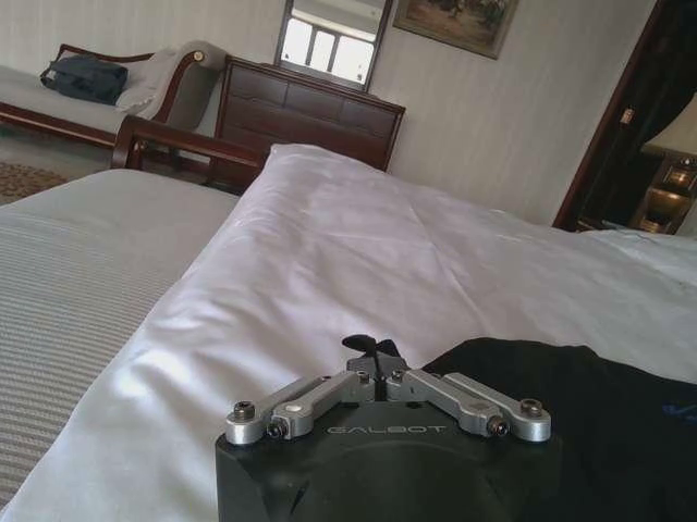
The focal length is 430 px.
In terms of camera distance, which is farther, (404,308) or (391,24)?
(391,24)

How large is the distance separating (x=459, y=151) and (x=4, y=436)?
3363 millimetres

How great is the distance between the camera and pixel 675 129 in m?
2.099

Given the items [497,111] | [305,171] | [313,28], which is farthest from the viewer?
[497,111]

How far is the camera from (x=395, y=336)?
38.7 cm

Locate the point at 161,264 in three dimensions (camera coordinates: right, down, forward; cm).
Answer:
(-34.6, -0.4, 78.2)

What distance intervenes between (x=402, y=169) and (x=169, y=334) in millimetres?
3220

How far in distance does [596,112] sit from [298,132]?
2319mm

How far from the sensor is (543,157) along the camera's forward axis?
3.411 meters

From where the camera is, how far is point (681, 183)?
2.178 metres

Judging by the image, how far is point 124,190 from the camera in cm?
108.4

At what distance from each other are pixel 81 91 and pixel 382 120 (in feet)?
6.055

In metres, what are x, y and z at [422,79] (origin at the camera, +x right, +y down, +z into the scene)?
(0.525, -1.383, 3.162)

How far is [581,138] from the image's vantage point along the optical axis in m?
3.371

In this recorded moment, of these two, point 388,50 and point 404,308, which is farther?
point 388,50

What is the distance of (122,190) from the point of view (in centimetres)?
107.9

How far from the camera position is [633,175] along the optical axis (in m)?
3.256
